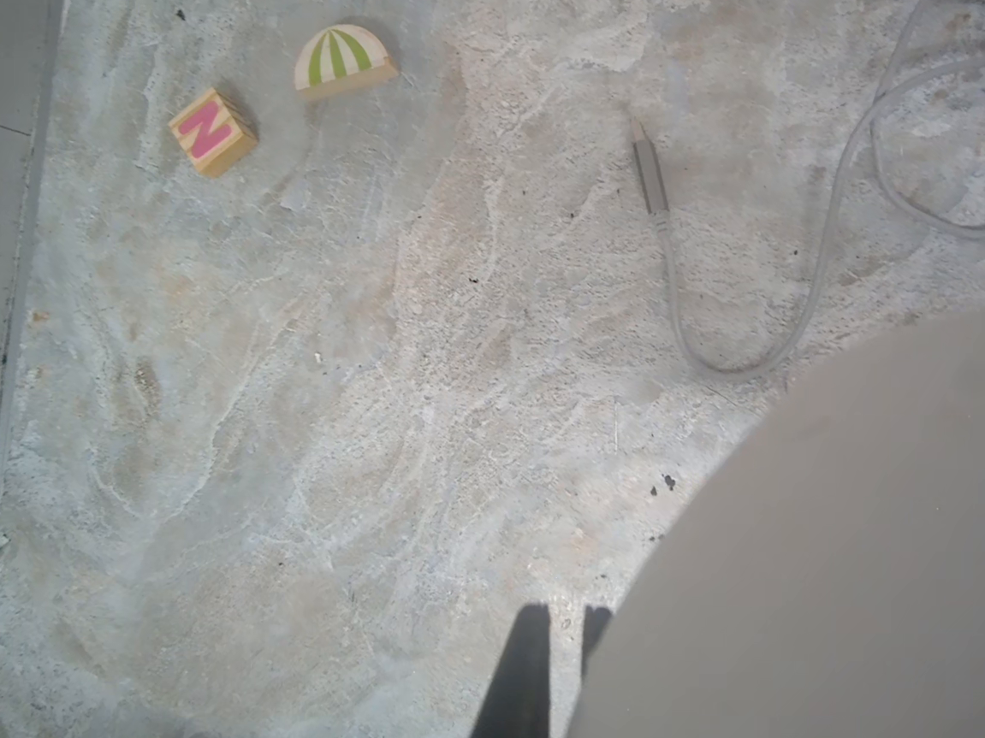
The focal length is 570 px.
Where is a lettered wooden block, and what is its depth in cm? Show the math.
Position in the image: (216, 137)
Edges: (187, 153), (240, 113)
Size in the image = √((240 - 187)² + (153 - 113)²) = 66 px
Physical size ≈ 3.3 cm
Depth = focal length · physical size / size in the image = 570 · 3.3 / 66 = 28.5 cm
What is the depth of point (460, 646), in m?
0.288
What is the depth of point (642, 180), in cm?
28.5
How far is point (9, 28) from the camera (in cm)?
34.6
